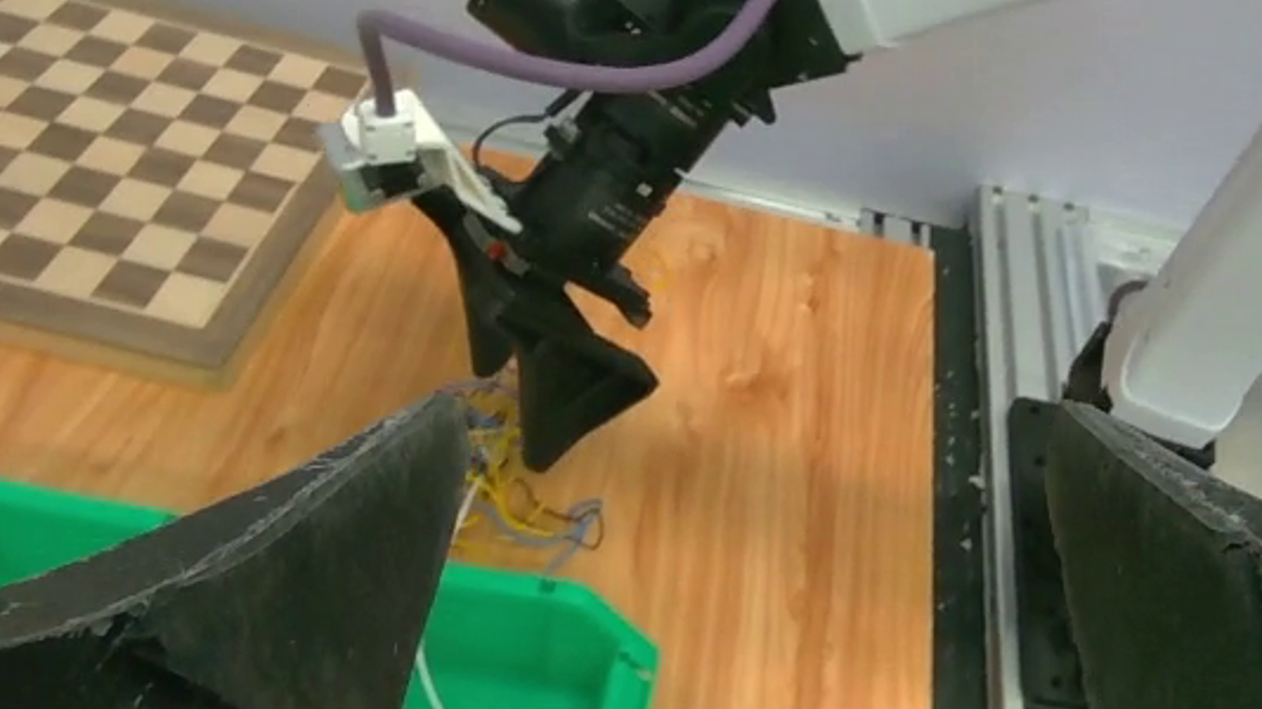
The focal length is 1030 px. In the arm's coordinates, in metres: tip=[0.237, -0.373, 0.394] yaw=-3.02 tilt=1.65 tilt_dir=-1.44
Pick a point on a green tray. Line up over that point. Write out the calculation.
Green tray: at (544, 670)
Going straight down, the gripper lands: below the picture
Error right in the picture ≈ -0.044 m
Error up in the picture ≈ 0.115 m
Picture right, in the arm's axes = (cos(yaw), sin(yaw)) = (cos(-3.02), sin(-3.02)) = (-0.993, -0.121)
Picture up, in the arm's axes = (-sin(yaw), cos(yaw)) = (0.121, -0.993)
Move = error right * picture right + error up * picture up = -0.044 * (-0.993, -0.121) + 0.115 * (0.121, -0.993) = (0.058, -0.109) m
Goal = tip + move = (0.237, -0.373) + (0.058, -0.109) = (0.295, -0.482) m
Length of the move = sqrt(0.058^2 + (-0.109)^2) = 0.123 m
Lined up already (within 0.02 m)? 0.123 >= 0.02, so no
